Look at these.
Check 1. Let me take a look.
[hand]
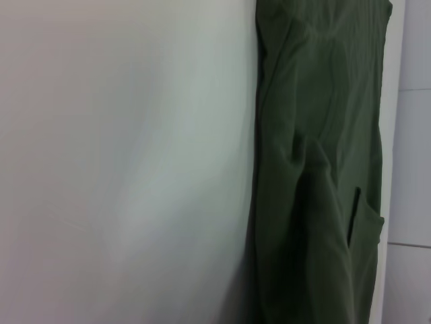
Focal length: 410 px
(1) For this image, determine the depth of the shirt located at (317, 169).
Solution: 0.232 m.
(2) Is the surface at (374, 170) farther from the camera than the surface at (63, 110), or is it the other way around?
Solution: The surface at (374, 170).
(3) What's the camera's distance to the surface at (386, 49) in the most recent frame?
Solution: 0.736 m.
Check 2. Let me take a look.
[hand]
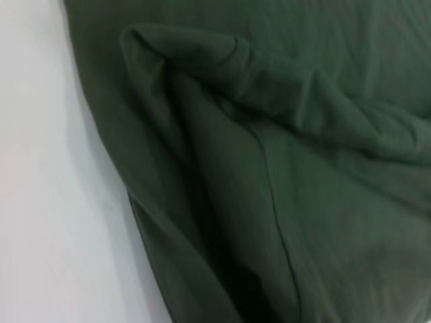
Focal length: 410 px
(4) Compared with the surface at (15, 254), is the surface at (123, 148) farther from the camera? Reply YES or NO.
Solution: YES.
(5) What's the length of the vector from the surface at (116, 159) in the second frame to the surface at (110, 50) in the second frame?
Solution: 0.055 m.
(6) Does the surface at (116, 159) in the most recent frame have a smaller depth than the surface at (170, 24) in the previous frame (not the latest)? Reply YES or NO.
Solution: NO.
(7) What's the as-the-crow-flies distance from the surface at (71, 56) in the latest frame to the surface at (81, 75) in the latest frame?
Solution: 0.010 m.
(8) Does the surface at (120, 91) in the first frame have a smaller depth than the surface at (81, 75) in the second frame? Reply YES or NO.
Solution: YES.
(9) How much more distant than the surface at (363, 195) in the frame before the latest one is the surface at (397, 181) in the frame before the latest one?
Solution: 0.404 m.
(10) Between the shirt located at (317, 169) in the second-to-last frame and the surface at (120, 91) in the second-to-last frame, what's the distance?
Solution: 0.141 m.
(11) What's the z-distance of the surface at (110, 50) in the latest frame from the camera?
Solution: 0.200 m.
